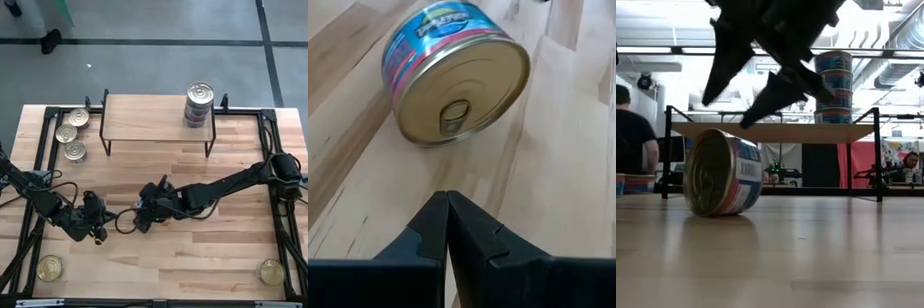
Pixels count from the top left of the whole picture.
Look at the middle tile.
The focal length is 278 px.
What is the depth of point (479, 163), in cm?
20.2
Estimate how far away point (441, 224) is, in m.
0.075
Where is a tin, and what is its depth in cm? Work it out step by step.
Location: (452, 68)
Edge pixels: (398, 122), (495, 24)
Size in the image = √((495 − 398)² + (122 − 24)²) = 138 px
True size ≈ 7.2 cm
Depth = focal length × true size ÷ size in the image = 278 × 7.2 ÷ 138 = 14.5 cm
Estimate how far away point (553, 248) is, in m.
0.183
